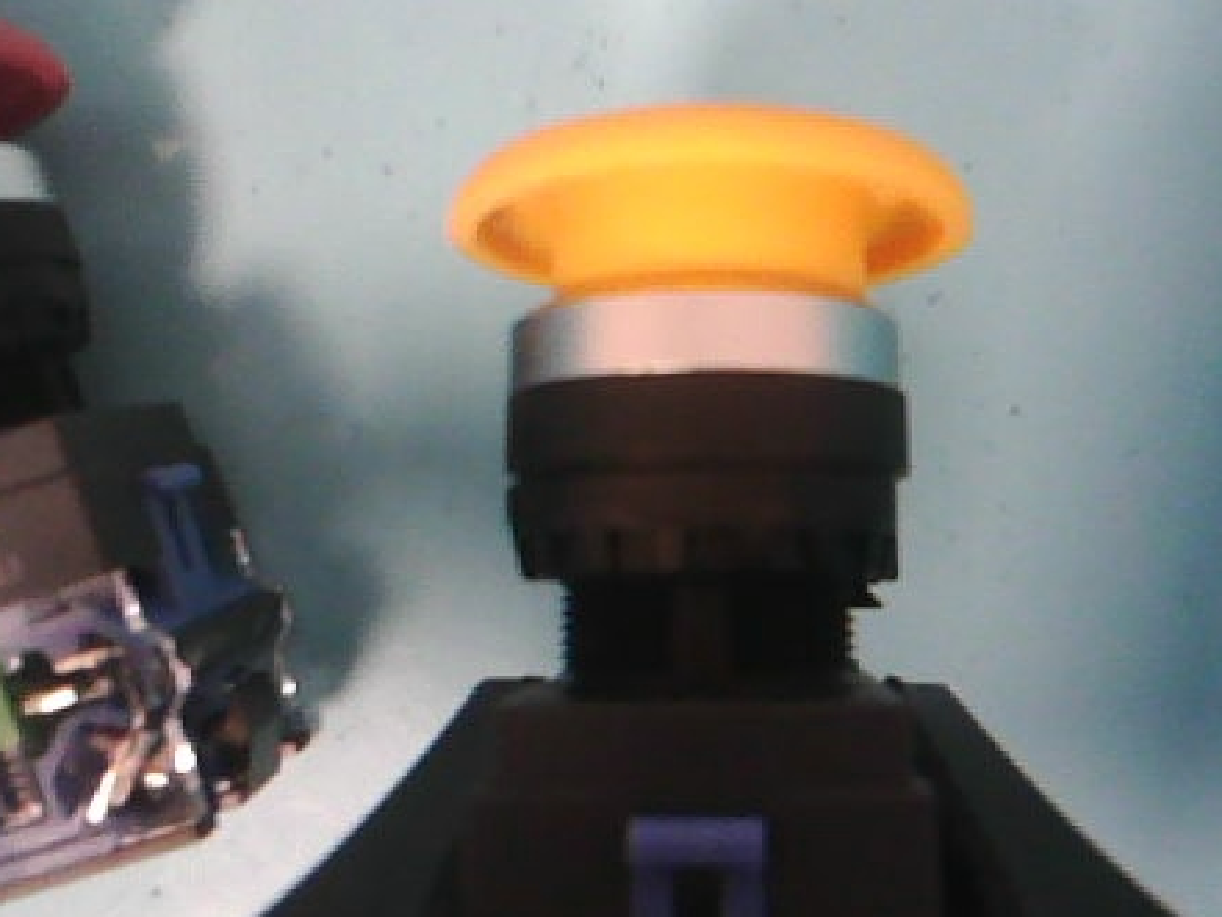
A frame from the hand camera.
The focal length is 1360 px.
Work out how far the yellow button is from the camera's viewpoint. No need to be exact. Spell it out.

Ten centimetres

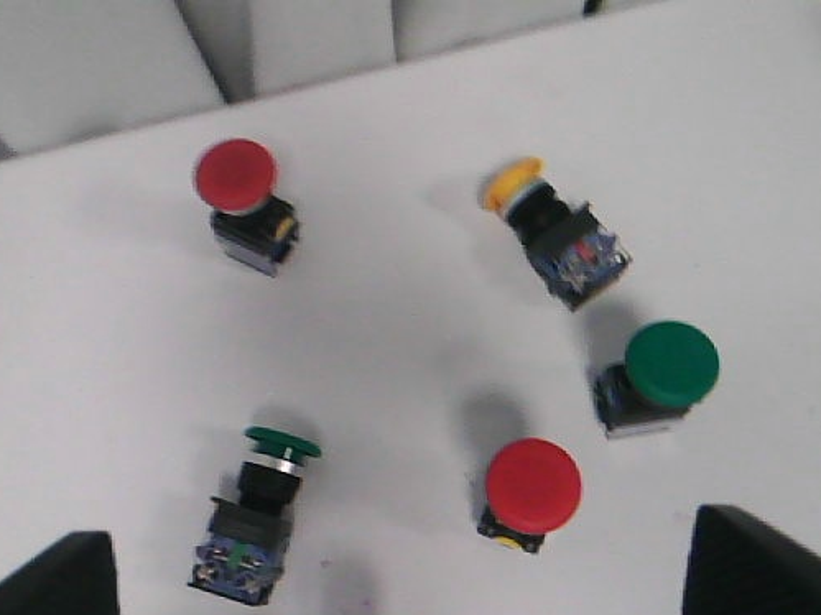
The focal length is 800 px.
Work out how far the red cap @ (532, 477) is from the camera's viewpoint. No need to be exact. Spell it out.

Thirty-three centimetres

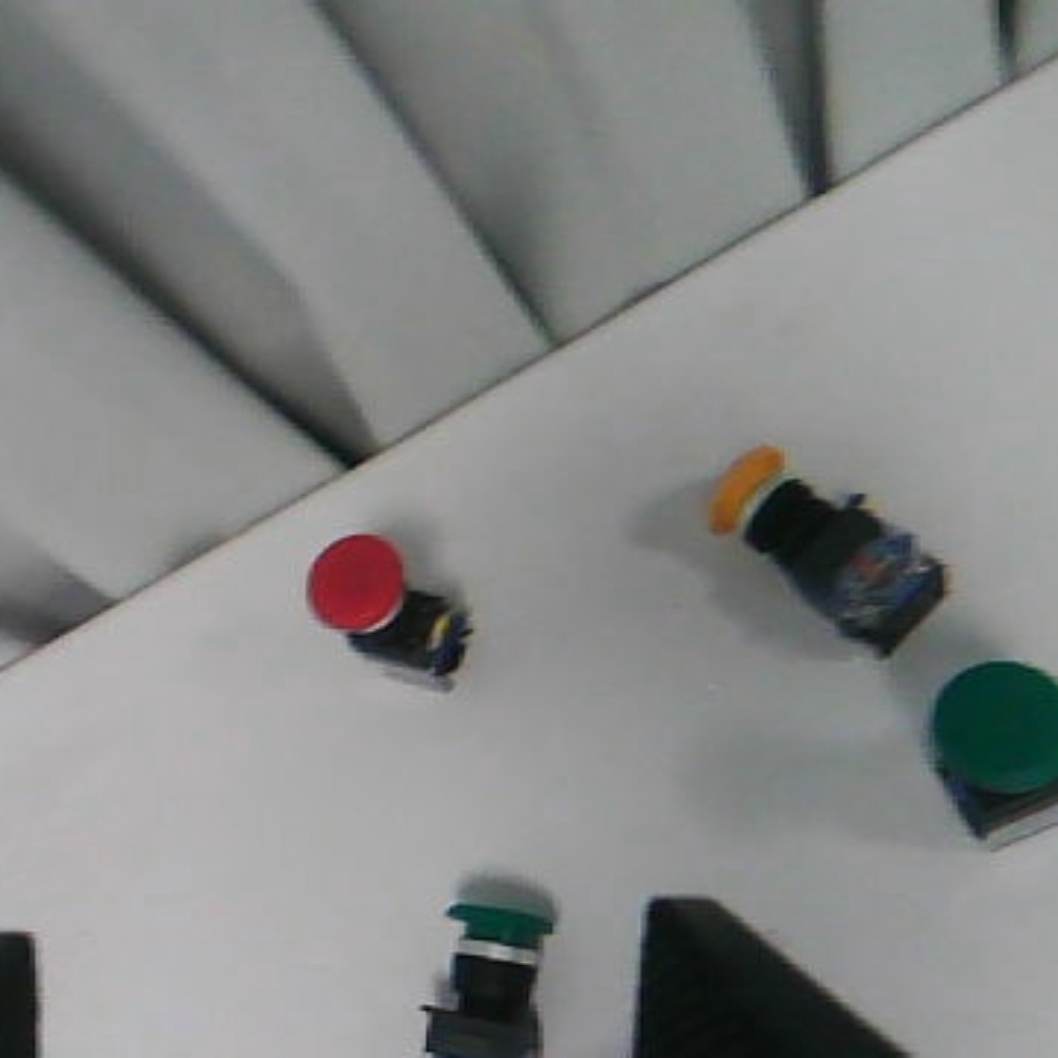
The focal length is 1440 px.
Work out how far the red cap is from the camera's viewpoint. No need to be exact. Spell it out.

Fifty-two centimetres

